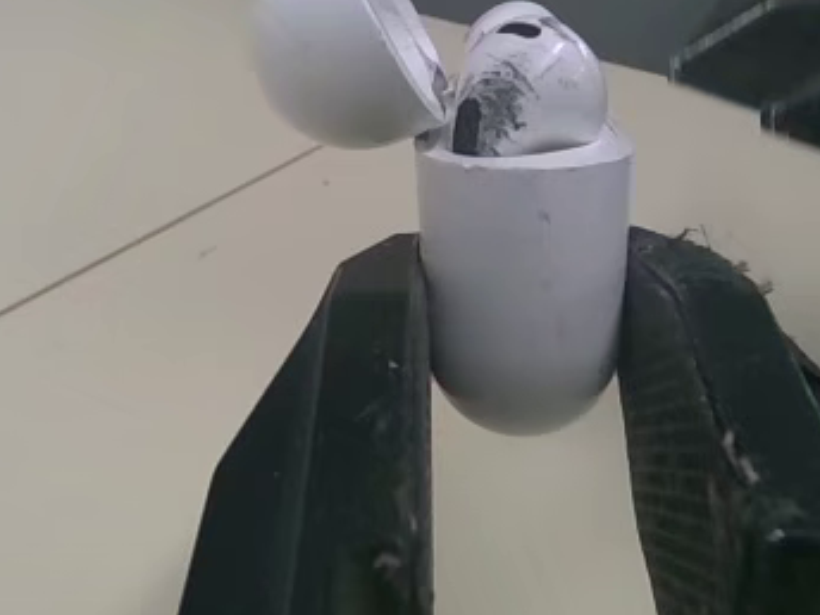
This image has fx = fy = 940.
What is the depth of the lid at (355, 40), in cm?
8.9
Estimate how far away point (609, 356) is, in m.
0.085
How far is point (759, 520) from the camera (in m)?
0.059
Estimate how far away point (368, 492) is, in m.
0.062
